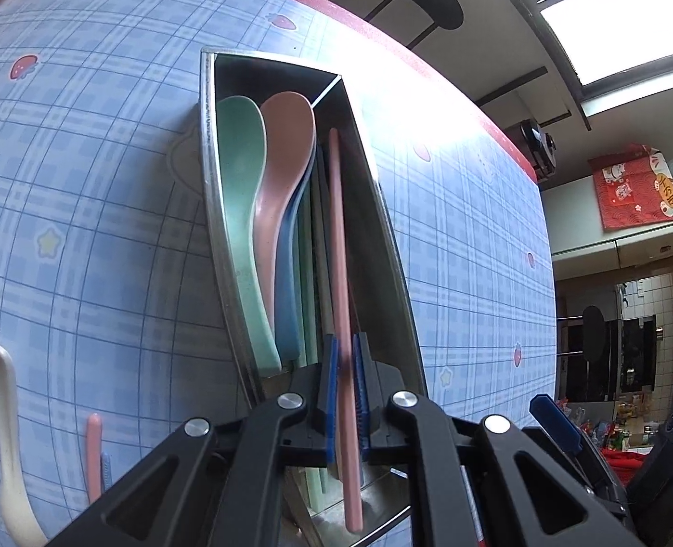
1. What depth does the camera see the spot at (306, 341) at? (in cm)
Depth: 15.6 centimetres.
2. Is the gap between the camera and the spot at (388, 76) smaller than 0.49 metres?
Yep.
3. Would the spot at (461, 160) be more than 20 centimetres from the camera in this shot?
Yep.
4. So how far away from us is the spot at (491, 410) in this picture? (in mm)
I'd say 265 millimetres.
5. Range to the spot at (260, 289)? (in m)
Maybe 0.133 metres.
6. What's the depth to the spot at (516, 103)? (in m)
It's roughly 1.050 metres from the lens.
